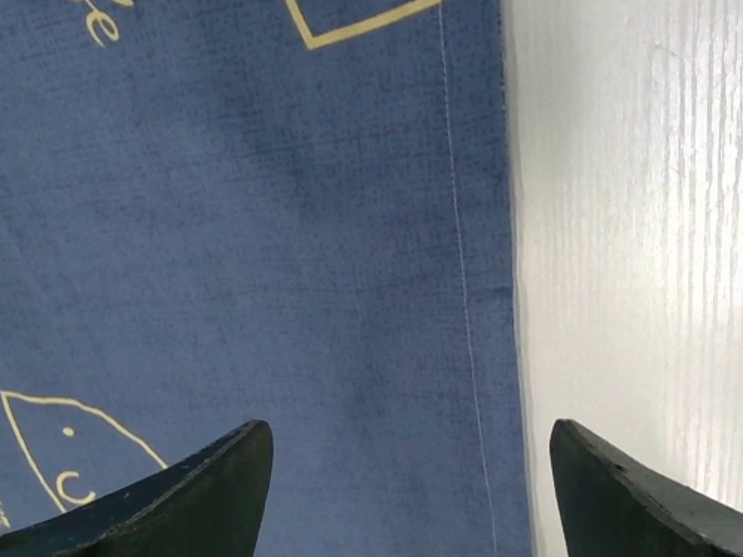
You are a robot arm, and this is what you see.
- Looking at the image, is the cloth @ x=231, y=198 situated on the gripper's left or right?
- Left.
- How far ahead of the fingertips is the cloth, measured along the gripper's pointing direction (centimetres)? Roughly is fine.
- 14 cm.
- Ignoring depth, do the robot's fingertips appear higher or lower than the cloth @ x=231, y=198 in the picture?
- Lower.
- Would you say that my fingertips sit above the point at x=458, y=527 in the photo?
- Yes.
